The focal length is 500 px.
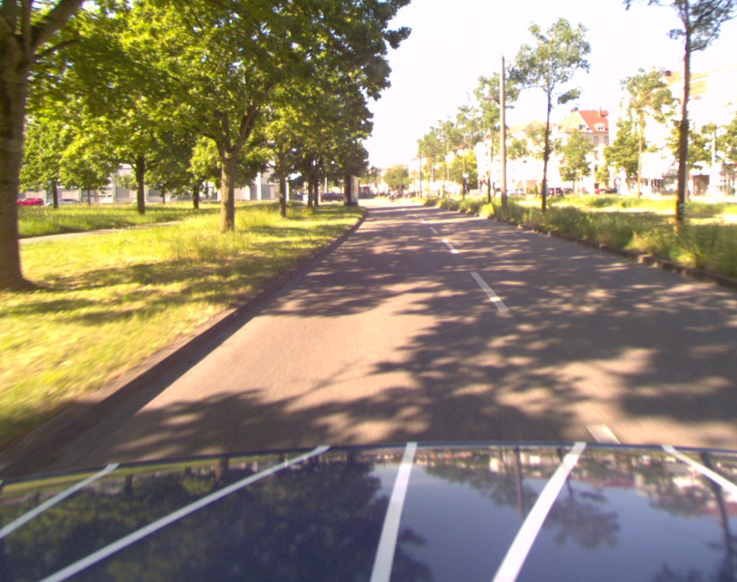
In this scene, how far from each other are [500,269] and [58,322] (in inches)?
291

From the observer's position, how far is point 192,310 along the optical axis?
22.7ft

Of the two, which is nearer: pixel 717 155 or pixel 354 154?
pixel 354 154

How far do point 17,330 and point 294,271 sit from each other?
178 inches

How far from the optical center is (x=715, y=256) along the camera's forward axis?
289 inches

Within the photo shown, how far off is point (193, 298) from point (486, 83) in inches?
977

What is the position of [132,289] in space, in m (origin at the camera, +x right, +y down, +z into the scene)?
(-3.77, -0.09, 8.62)

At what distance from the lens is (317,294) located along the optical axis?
8.54 m

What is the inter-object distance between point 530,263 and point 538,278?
1761mm

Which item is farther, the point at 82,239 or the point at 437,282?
the point at 82,239

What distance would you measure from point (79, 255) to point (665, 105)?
96.8 ft

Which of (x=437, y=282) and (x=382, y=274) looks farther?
(x=382, y=274)

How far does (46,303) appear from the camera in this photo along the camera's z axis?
8.01 m

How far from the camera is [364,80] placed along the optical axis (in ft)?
47.8

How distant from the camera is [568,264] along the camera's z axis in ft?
33.6

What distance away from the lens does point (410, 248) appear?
14399 millimetres

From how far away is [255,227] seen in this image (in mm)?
20115

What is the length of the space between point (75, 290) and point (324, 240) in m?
7.65

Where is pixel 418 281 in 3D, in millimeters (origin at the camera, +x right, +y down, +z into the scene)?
(944, -191, 9140)

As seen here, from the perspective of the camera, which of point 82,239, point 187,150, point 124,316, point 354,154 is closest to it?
point 124,316

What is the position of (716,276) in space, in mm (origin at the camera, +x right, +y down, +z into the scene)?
(5346, -197, 7277)

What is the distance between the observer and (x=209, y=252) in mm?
11305

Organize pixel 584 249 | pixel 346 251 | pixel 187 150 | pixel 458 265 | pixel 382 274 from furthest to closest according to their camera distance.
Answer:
pixel 187 150 → pixel 346 251 → pixel 584 249 → pixel 458 265 → pixel 382 274
